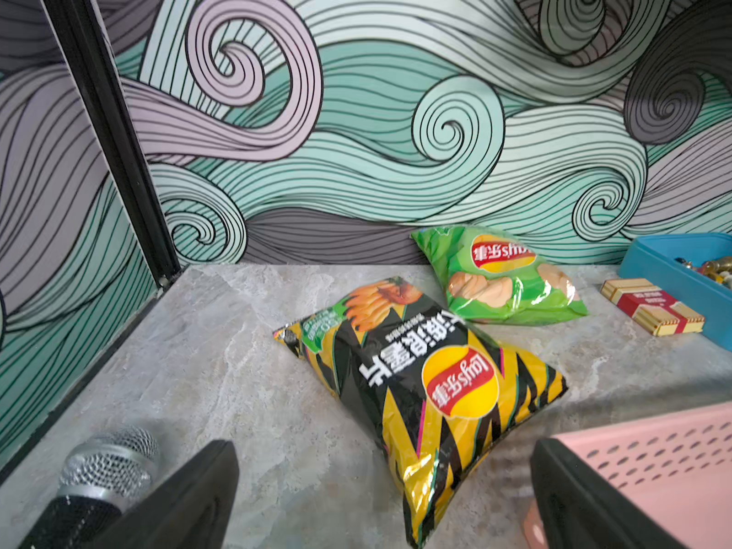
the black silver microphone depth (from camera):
7.2 inches
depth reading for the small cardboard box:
15.2 inches
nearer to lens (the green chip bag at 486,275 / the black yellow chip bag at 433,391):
the black yellow chip bag
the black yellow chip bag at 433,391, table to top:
2.8 inches
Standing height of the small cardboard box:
0.9 inches
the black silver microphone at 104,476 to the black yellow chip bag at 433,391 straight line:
8.3 inches
